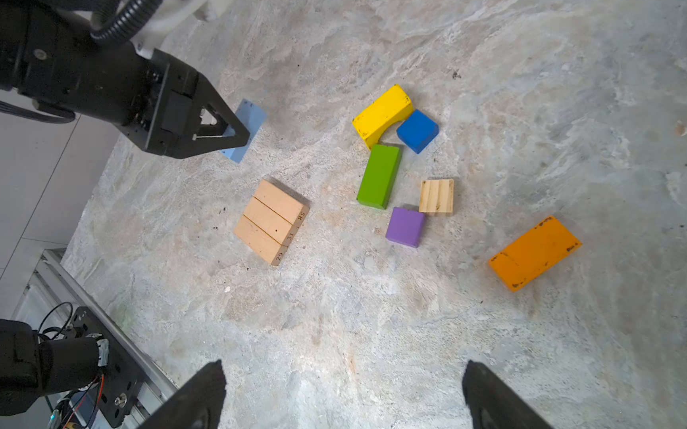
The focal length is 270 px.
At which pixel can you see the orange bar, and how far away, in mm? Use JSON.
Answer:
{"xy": [534, 251], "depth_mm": 207}

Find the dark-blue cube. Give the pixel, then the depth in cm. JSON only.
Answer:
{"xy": [416, 130], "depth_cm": 27.2}

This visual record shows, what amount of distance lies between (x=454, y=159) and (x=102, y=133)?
691 mm

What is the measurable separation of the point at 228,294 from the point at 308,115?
0.24 meters

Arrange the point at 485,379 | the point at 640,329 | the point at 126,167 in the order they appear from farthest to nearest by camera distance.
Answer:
1. the point at 126,167
2. the point at 640,329
3. the point at 485,379

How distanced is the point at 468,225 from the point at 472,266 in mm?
34

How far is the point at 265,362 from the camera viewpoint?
0.944 ft

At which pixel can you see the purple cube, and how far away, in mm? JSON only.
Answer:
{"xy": [405, 226], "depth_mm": 251}

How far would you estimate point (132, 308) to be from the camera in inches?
15.56

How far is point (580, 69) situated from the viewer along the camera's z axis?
0.24m

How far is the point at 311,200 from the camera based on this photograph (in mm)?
320

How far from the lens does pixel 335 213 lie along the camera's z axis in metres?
0.30

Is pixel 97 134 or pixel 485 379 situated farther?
pixel 97 134

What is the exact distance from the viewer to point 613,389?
18.0 centimetres

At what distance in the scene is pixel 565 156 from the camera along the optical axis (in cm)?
22.9

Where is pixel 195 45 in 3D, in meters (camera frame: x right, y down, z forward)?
(-0.276, -0.293, 0.508)

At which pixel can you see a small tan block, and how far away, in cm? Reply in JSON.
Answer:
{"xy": [436, 196], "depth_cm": 24.8}

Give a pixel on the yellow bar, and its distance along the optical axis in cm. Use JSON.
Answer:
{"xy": [381, 113], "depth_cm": 27.7}

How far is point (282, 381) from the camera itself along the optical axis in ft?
0.90

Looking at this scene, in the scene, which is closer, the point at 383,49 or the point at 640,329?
the point at 640,329

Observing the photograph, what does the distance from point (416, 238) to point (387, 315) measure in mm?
74

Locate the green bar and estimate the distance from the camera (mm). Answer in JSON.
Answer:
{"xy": [379, 176], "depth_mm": 275}

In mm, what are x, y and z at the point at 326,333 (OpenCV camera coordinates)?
(-18, 115, 270)
